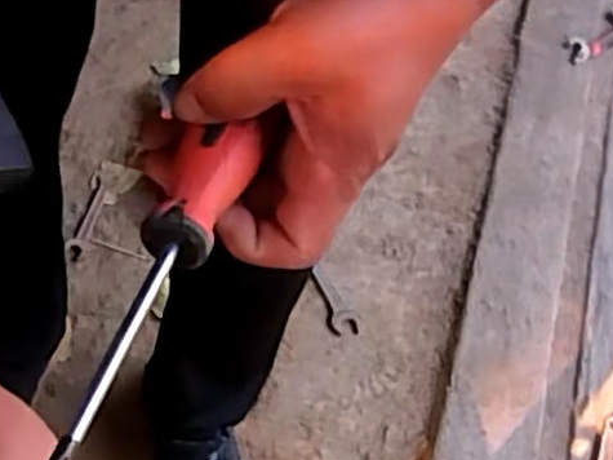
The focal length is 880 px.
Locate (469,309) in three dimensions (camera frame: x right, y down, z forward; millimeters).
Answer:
(197, 99, 1123)

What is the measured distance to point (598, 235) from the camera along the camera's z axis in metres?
1.222

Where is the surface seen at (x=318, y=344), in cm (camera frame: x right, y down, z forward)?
(1.2, 14.1, 108.9)

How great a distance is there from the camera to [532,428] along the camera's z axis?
40.99 inches

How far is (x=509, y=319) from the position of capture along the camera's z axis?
1.122 m

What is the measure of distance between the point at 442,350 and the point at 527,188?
0.282 m

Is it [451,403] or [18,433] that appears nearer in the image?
[18,433]

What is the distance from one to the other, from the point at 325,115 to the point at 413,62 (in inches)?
1.44

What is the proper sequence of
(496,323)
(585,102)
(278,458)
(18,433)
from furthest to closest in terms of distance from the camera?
(585,102)
(496,323)
(278,458)
(18,433)

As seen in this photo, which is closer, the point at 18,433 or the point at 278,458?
the point at 18,433

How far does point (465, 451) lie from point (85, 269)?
1.646 ft

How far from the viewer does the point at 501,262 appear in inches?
46.04

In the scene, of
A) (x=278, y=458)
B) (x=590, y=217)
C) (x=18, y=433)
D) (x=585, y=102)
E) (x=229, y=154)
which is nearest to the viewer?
(x=18, y=433)

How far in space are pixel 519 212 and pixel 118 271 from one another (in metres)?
0.536

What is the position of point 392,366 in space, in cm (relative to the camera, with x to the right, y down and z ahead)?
(10.2, 16.5, 108.3)

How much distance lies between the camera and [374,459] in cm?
100.7

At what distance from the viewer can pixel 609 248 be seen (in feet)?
3.972

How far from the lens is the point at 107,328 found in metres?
1.061

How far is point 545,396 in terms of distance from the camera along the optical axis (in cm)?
107.0

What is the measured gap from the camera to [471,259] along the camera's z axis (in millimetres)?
1172

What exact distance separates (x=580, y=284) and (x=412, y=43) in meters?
0.907

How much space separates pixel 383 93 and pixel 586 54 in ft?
3.935
